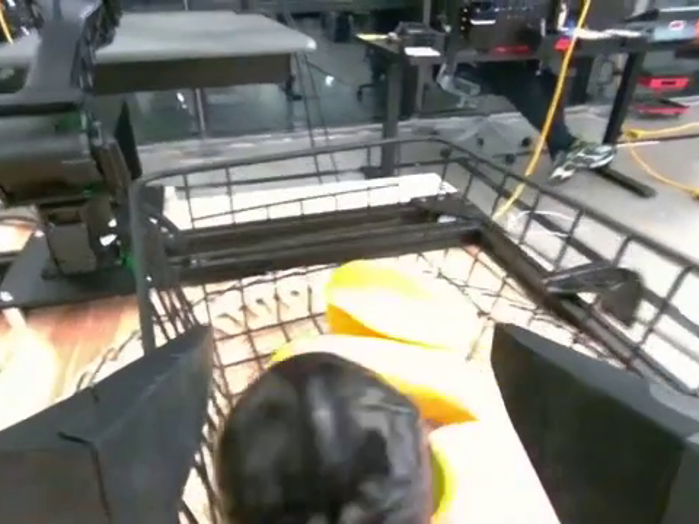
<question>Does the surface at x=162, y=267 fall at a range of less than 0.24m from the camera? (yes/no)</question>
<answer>No.</answer>
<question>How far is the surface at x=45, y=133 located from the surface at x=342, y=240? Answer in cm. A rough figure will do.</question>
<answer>26cm.</answer>
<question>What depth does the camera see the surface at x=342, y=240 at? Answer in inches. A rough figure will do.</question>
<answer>18in.</answer>
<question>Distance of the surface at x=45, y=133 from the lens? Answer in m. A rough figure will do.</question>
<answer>0.31m.</answer>
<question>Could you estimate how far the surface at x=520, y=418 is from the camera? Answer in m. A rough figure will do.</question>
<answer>0.10m.</answer>
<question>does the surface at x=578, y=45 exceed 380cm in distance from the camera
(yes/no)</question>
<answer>No.</answer>
